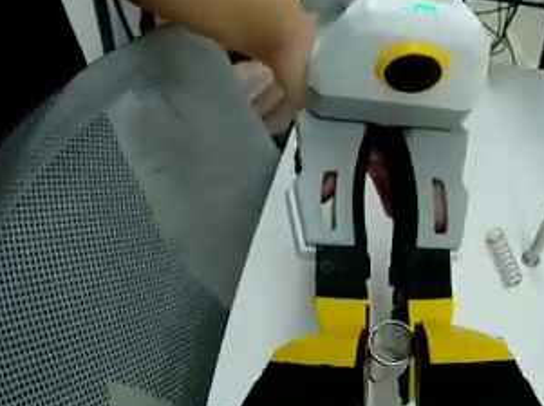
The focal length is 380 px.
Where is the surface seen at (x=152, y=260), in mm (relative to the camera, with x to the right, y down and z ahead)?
(-86, 41, 261)

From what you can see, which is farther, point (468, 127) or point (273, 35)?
point (468, 127)

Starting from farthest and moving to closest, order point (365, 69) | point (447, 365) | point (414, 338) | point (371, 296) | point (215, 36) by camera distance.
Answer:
point (371, 296), point (215, 36), point (365, 69), point (414, 338), point (447, 365)

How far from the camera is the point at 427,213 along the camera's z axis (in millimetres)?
156

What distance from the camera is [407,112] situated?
0.15m

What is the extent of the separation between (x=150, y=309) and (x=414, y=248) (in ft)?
0.60

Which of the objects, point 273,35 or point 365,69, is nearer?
point 365,69

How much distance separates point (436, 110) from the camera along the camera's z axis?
14.3 cm

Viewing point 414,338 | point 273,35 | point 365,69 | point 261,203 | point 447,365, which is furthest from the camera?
point 261,203

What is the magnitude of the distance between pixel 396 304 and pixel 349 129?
0.08m

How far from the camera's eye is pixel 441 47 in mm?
113

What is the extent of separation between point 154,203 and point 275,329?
12.3 cm

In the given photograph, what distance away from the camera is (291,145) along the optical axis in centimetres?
41.3

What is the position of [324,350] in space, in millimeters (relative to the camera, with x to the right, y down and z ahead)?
(12, 40, 97)

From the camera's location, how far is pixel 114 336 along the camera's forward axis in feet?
0.73

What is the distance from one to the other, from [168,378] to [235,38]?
0.23 meters

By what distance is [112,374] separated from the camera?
0.21 metres

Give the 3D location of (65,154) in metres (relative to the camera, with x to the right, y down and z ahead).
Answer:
(-0.136, -0.026, 0.221)

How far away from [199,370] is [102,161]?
0.16m

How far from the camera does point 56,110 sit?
0.22m

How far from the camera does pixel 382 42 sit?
4.65 inches

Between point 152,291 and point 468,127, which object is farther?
point 468,127

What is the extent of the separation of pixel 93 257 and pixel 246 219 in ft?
0.52
